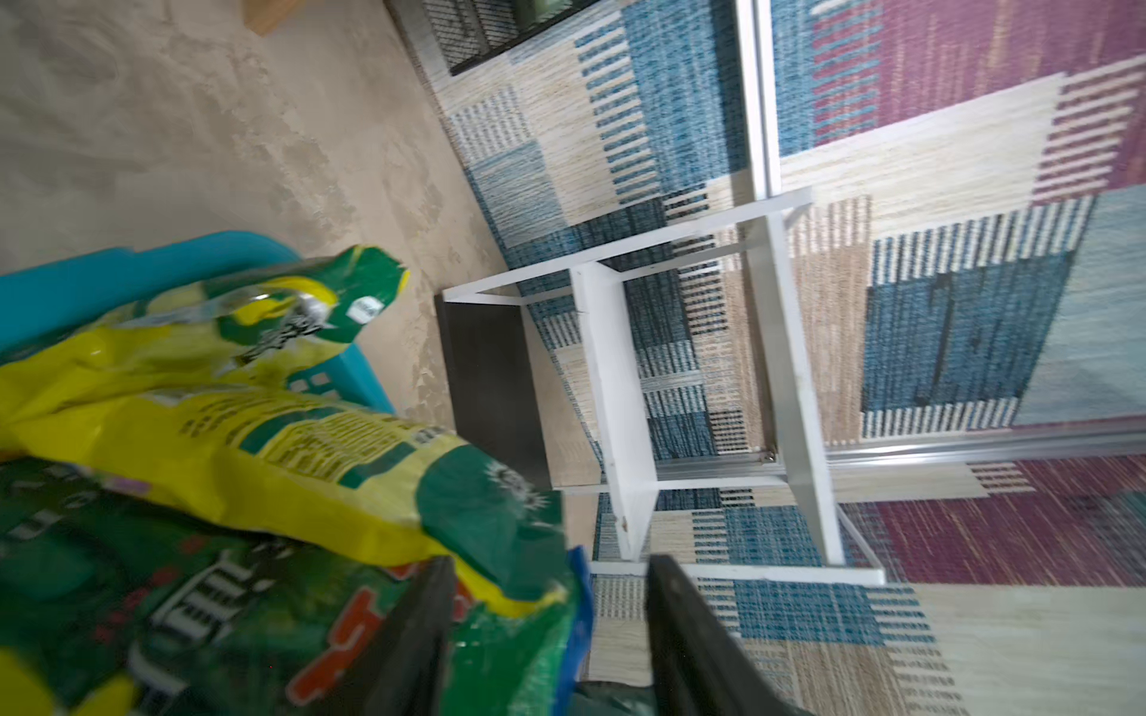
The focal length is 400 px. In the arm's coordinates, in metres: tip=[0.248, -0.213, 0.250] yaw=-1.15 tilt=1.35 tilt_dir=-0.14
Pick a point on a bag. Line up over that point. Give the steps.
Bag: pixel (233, 620)
Where the gripper would land: (55, 578)
Error right in the image ≈ -0.018 m, after correcting for the viewing angle (in raw pixels, the point is right of the landing spot)
Error up in the image ≈ -0.009 m
Image right, in the arm's axes = (cos(yaw), sin(yaw)) = (cos(-1.15), sin(-1.15)) = (0.408, -0.913)
Image up, in the arm's axes = (-sin(yaw), cos(yaw)) = (0.913, 0.408)
Move = error right · image right + error up · image up = -0.018 · (0.408, -0.913) + (-0.009) · (0.913, 0.408) = (-0.016, 0.013) m
Goal = tip + move = (0.248, -0.213) + (-0.016, 0.013) = (0.232, -0.200) m
Distance to move = √((-0.016)² + 0.013²) = 0.021 m
Lined up before moving (within 0.02 m)? 0.021 ≥ 0.02, so no
